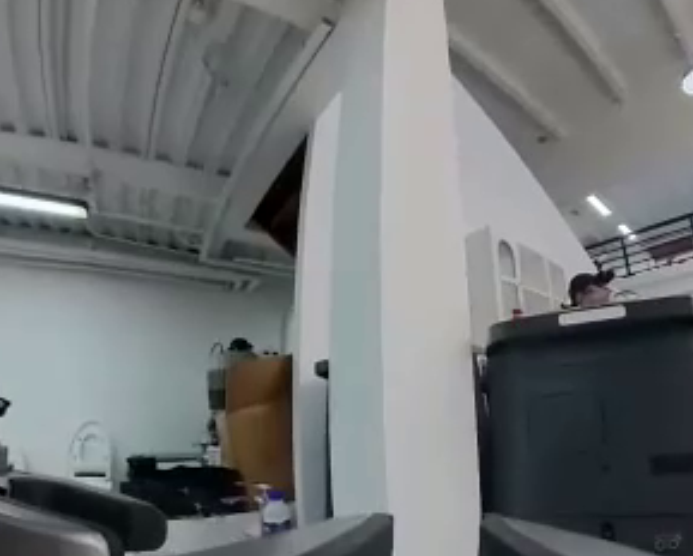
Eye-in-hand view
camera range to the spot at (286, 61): 1.92 m
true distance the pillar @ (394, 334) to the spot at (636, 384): 0.48 m
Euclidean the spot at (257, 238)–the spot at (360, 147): 2.75 m
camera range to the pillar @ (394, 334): 0.64 m
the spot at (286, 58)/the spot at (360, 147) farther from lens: the spot at (286, 58)
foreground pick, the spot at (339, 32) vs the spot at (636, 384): the spot at (636, 384)
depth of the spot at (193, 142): 2.61 m
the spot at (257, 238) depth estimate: 3.46 m
